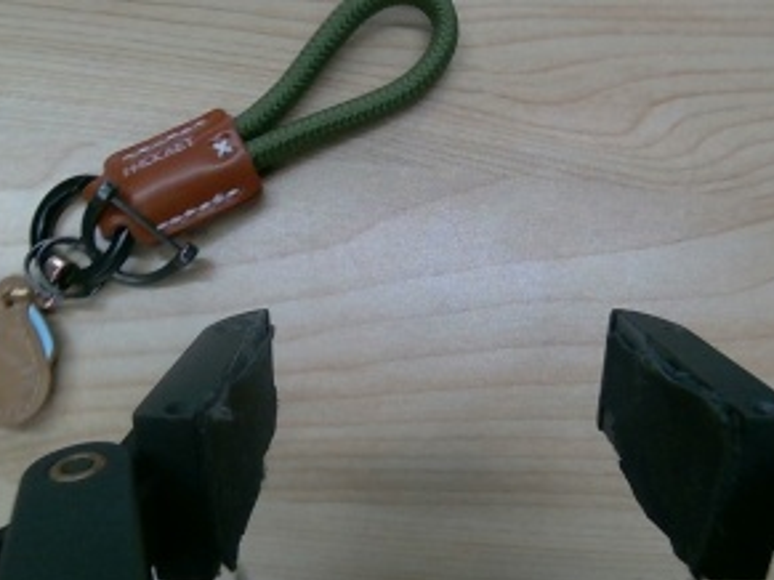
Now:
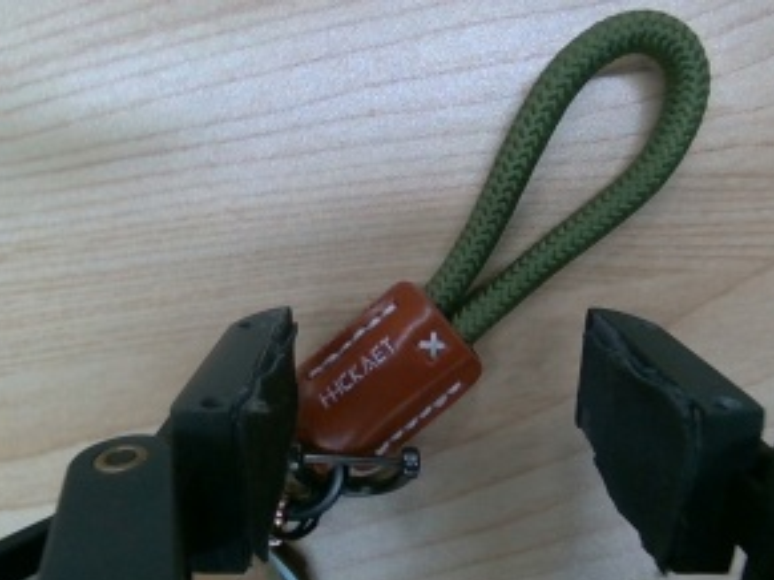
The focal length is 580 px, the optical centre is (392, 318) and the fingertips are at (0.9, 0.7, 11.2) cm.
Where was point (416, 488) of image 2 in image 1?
[192, 290]
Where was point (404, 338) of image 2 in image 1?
[201, 138]
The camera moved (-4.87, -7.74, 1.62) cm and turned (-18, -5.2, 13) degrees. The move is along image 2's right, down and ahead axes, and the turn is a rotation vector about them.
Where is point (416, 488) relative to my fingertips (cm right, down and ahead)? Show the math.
In image 1: (192, 290)
Lens distortion: small
Without the rotation = (192, 290) rotated by (18, 5.2, -13) degrees = (218, 146)
Disparity in y = 146 - 488 = -342 px
Pixels from centre = 146 - 318 = -172 px
Depth = (focal length * move down - pixels from centre * move ahead) / disparity = (580 * (-7.74) - (-172) * 1.62) / (-342) = (-4489.2 - (-278.64)) / (-342) = -4210.56 / (-342) = 12.3 cm
Right of the camera = (x - centre x) * depth / focal length = (416 - 392) * 12.3 / 580 = 0.5 cm
Down from the camera = (y - centre y) * depth / focal length = (488 - 318) * 12.3 / 580 = 3.6 cm
Offset = (right, down, depth) - fingertips = (0.5, 3.6, 12.3) - (0.9, 0.7, 11.2) = (-0.4, 2.9, 1.1) cm
Is that point where the fingertips would close? no
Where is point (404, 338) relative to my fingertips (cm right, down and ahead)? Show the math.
In image 1: (201, 138)
Lens distortion: small
Without the rotation = (201, 138) rotated by (18, 5.2, -13) degrees = (172, -28)
Disparity in y = -28 - 338 = -366 px
Pixels from centre = -28 - 318 = -346 px
Depth = (focal length * move down - pixels from centre * move ahead) / disparity = (580 * (-7.74) - (-346) * 1.62) / (-366) = (-4489.2 - (-560.52)) / (-366) = -3928.68 / (-366) = 10.7 cm
Right of the camera = (x - centre x) * depth / focal length = (404 - 392) * 10.7 / 580 = 0.2 cm
Down from the camera = (y - centre y) * depth / focal length = (338 - 318) * 10.7 / 580 = 0.4 cm
Offset = (right, down, depth) - fingertips = (0.2, 0.4, 10.7) - (0.9, 0.7, 11.2) = (-0.7, -0.3, -0.5) cm
Is that point where the fingertips would close? yes
